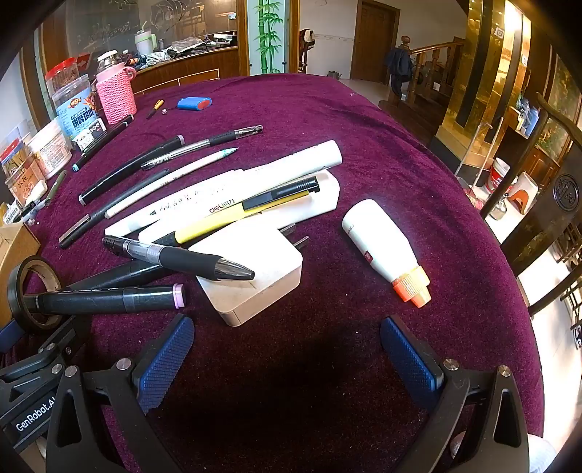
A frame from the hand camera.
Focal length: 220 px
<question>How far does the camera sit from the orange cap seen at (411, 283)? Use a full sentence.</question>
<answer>The camera is separated from the orange cap seen at (411, 283) by 0.110 m.</answer>
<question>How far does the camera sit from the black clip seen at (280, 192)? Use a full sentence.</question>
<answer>The camera is separated from the black clip seen at (280, 192) by 0.114 m.</answer>
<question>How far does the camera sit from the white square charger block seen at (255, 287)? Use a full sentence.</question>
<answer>The camera is separated from the white square charger block seen at (255, 287) by 0.101 m.</answer>
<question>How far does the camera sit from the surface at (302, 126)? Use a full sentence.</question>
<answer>The camera is separated from the surface at (302, 126) by 0.253 m.</answer>
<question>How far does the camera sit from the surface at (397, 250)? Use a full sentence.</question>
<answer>The camera is separated from the surface at (397, 250) by 0.116 m.</answer>
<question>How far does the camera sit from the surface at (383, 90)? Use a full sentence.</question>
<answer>The camera is separated from the surface at (383, 90) by 3.104 m.</answer>
